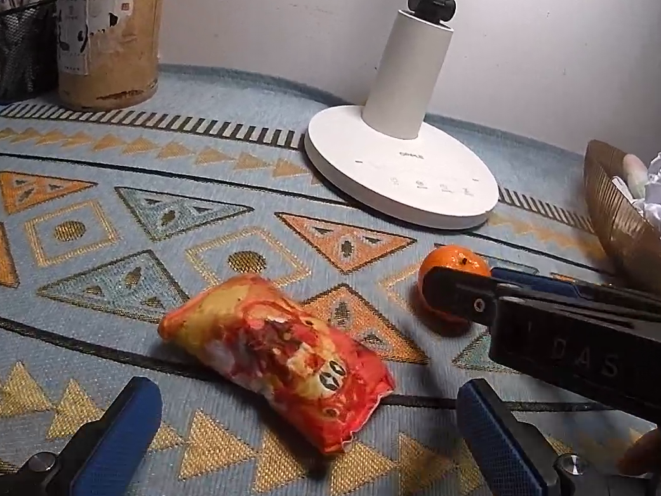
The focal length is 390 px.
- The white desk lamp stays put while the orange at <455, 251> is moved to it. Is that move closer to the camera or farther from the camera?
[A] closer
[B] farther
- B
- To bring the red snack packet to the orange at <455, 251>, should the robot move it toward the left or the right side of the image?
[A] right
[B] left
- A
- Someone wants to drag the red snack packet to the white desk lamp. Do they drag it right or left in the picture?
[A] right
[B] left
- A
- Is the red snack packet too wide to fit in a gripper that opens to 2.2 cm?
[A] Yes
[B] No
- A
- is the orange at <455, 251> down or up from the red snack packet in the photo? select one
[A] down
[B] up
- B
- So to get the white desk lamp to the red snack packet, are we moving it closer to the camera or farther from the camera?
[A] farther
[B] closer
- B
